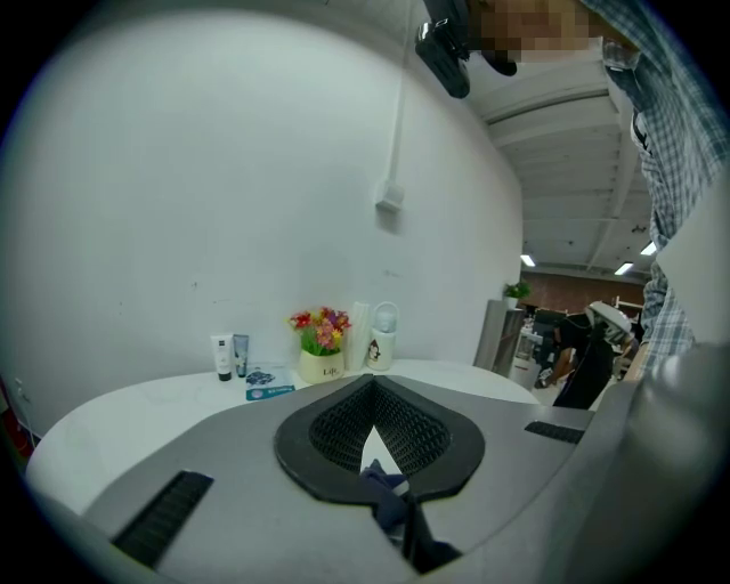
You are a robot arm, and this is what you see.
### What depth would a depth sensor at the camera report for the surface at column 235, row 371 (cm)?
34.1

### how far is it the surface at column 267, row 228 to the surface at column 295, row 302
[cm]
21.6

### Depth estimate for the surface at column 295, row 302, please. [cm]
46.5

